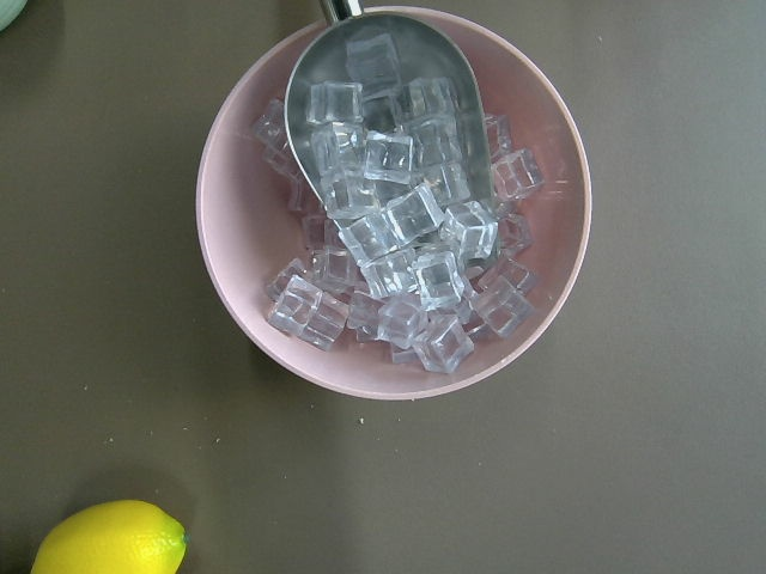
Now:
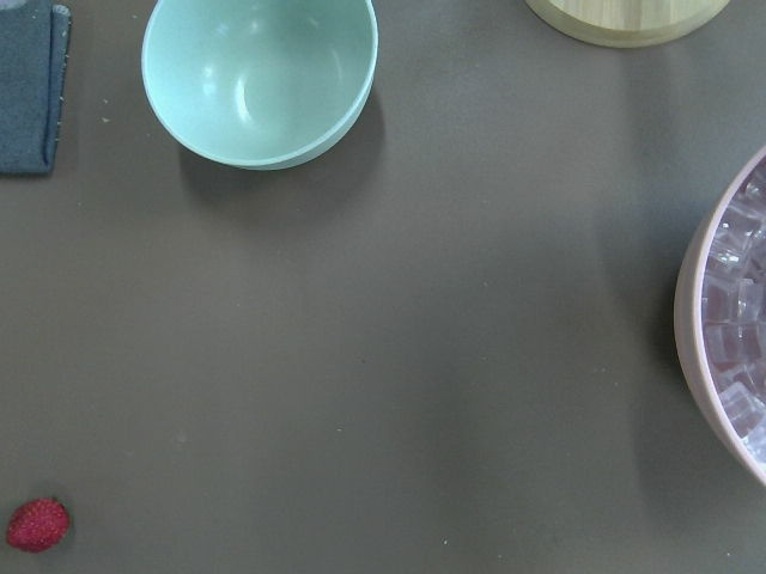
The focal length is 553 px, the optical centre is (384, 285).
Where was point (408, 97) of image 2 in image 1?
out of view
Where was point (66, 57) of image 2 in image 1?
out of view
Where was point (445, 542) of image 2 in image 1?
[87, 387]
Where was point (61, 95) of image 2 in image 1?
out of view
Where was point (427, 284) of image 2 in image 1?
[89, 167]
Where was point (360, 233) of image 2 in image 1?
[34, 117]
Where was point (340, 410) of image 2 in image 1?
[5, 273]
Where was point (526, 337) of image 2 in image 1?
[168, 219]
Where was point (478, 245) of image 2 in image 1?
[136, 136]
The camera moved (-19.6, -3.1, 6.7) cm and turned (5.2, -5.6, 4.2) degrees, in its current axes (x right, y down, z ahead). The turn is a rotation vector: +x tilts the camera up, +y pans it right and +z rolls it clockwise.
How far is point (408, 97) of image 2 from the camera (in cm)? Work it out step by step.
Same point in image 1: out of view, so can't triangulate
Estimated depth: about 35.1 cm
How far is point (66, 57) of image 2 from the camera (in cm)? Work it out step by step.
Same point in image 1: out of view, so can't triangulate
Estimated depth: about 38.0 cm
